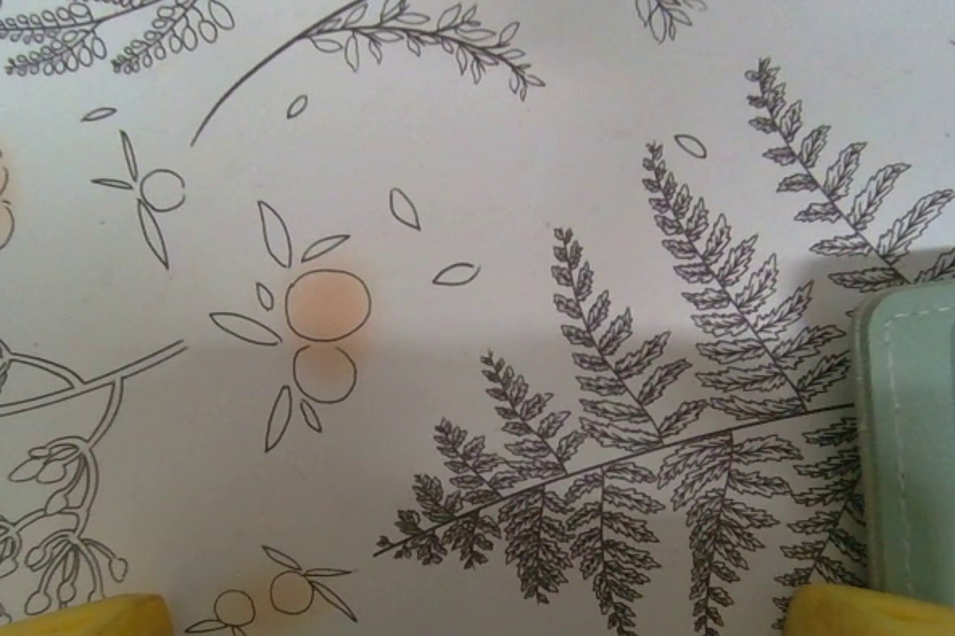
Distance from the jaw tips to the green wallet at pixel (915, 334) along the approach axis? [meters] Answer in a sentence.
Along where the gripper points, the separation between its tips and the green wallet at pixel (915, 334) is 0.014 meters.
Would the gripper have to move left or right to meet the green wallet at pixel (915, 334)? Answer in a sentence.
Relative to my fingers, the green wallet at pixel (915, 334) is on my right.
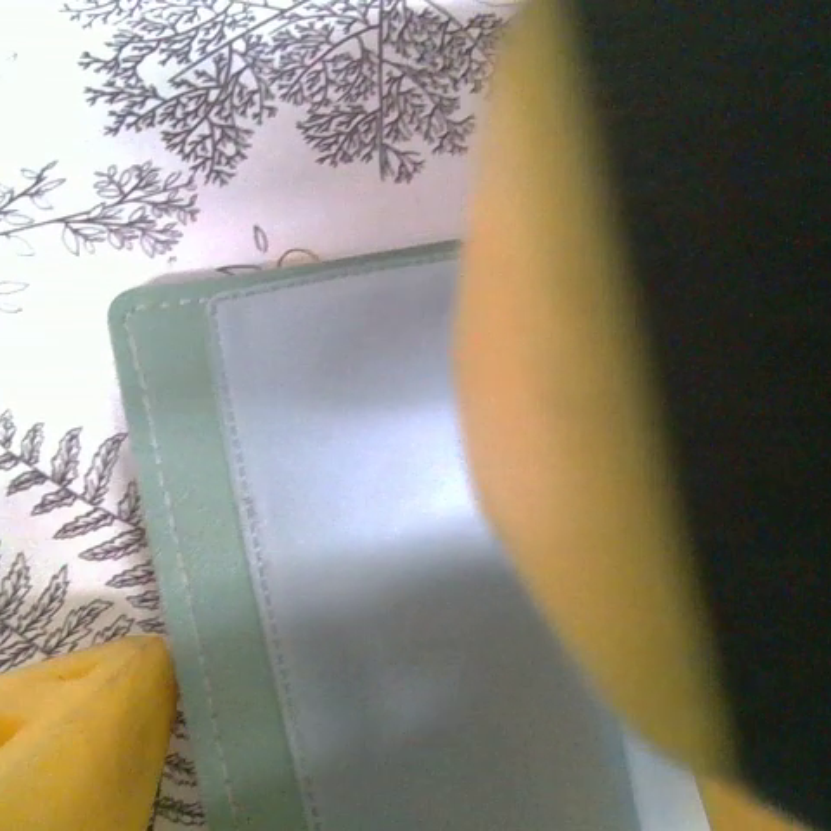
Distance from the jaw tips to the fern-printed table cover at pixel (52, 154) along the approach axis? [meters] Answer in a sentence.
Along where the gripper points, the separation between its tips and the fern-printed table cover at pixel (52, 154) is 0.054 meters.
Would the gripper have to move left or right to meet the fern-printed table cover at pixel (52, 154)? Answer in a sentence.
Relative to my fingers, the fern-printed table cover at pixel (52, 154) is on my left.
